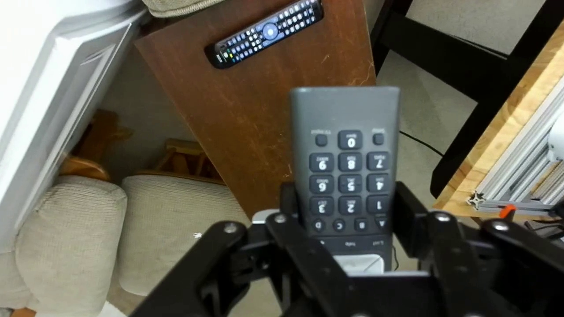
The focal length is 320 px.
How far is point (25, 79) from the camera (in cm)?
29.3
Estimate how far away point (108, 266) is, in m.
0.936
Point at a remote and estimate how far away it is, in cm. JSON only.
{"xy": [345, 110], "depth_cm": 13.7}
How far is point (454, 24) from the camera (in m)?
1.392
